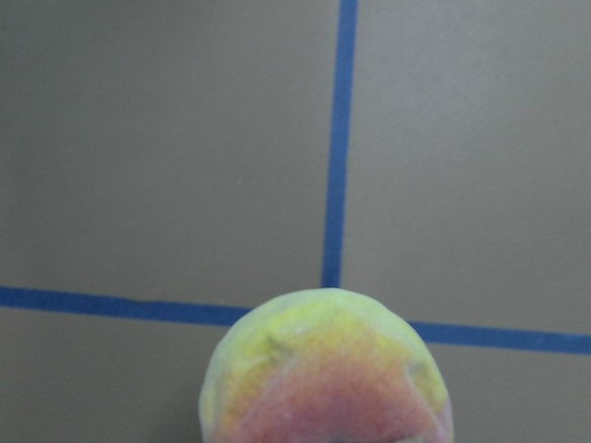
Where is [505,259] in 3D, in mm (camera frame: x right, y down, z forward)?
(111, 20, 251)

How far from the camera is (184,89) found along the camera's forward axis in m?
0.26

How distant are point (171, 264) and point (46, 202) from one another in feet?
0.24

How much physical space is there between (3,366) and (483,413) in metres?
0.25

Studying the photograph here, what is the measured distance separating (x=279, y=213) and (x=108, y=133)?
0.10 m

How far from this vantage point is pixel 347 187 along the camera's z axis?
25.2cm

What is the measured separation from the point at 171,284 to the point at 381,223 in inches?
4.54

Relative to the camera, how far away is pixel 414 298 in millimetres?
248

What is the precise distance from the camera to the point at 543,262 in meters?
0.25

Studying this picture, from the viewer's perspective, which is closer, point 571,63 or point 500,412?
point 500,412

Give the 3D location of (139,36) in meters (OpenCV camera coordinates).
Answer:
(-0.087, -0.103, 0.258)

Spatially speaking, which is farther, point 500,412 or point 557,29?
point 557,29

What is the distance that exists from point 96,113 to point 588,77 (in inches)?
10.84

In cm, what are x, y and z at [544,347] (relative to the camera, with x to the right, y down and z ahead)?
(13.0, 6.6, 24.7)

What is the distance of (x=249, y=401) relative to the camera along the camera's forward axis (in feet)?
0.51

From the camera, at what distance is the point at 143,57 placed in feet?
0.84

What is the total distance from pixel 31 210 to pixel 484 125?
0.25 metres

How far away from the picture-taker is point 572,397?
24.5 cm

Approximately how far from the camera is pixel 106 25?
258mm

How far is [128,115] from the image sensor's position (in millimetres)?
253
